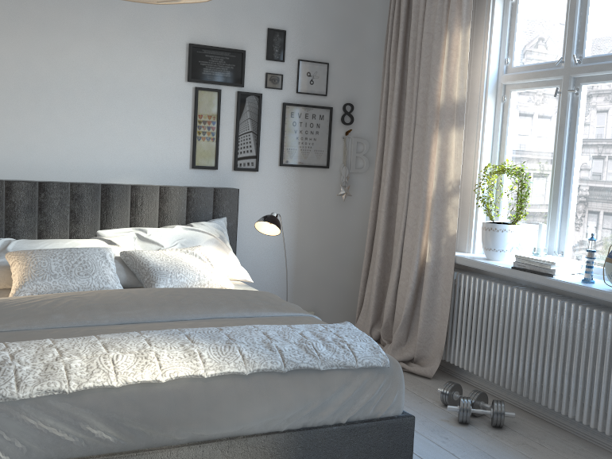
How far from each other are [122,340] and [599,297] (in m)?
2.06

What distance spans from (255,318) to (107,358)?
96cm

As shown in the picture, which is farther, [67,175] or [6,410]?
[67,175]

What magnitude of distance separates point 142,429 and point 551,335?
2.12 meters

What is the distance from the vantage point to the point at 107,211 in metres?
4.06

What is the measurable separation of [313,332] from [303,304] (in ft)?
7.16

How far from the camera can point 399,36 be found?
4431 millimetres

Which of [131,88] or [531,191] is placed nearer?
[531,191]

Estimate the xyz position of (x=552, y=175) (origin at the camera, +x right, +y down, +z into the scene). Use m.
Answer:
(1.32, -0.29, 3.75)

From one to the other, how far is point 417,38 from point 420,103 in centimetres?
41

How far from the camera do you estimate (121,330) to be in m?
2.70

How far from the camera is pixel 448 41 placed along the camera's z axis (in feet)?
13.1

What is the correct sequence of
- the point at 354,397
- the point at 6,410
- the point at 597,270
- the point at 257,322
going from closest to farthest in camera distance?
the point at 6,410 < the point at 354,397 < the point at 257,322 < the point at 597,270

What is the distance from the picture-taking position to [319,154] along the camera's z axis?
4777 millimetres

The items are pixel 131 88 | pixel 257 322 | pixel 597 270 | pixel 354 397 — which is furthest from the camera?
pixel 131 88

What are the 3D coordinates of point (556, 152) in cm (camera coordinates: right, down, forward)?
(132, -40, 369)

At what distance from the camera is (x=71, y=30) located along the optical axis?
402cm

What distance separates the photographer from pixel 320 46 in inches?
185

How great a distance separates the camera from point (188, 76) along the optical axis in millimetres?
4322

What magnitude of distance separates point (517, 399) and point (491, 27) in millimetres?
2102

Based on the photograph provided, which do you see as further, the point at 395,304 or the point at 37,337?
the point at 395,304

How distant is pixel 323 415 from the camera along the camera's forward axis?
2.46m

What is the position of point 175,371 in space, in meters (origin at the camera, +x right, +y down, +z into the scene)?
(-0.42, 0.45, 2.24)
